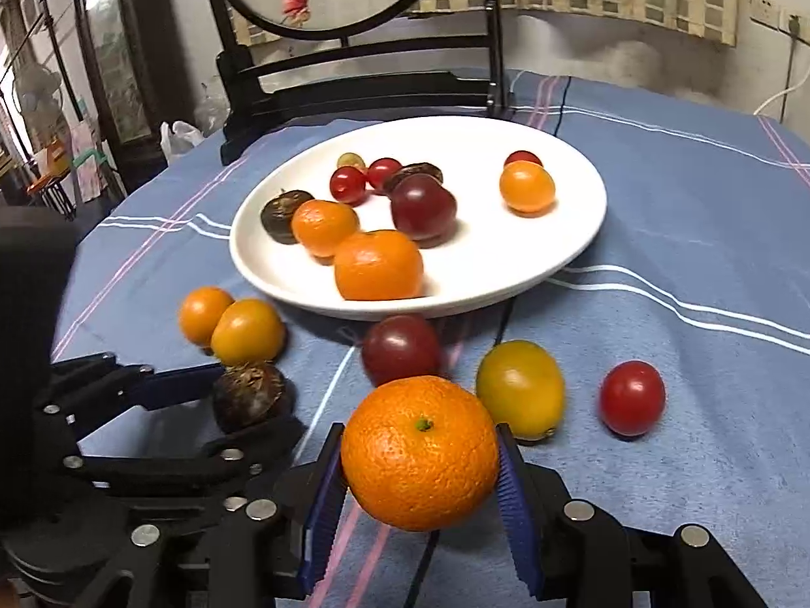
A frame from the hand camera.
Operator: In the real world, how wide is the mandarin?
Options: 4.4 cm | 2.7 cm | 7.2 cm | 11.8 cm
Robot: 4.4 cm
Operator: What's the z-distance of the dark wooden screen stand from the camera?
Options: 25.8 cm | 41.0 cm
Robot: 41.0 cm
